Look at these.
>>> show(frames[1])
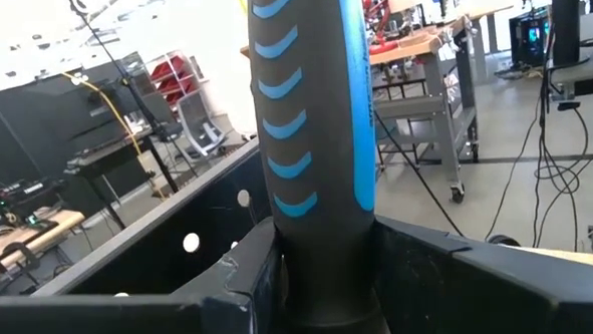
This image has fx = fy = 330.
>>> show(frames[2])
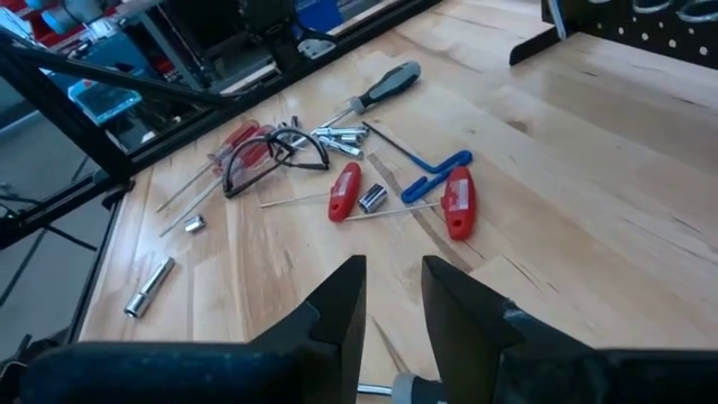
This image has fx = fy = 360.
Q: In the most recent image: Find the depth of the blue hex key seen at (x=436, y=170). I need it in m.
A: 0.34 metres
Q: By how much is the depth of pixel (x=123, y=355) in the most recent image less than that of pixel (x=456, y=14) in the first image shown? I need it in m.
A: 1.91 metres
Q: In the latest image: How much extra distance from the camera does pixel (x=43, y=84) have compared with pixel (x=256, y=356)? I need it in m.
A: 0.50 metres
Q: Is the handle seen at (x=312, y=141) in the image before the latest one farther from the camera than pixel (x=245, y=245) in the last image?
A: no
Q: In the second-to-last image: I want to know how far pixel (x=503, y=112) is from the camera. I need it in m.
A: 2.95 metres
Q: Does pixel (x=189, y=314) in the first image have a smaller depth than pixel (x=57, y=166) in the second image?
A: yes
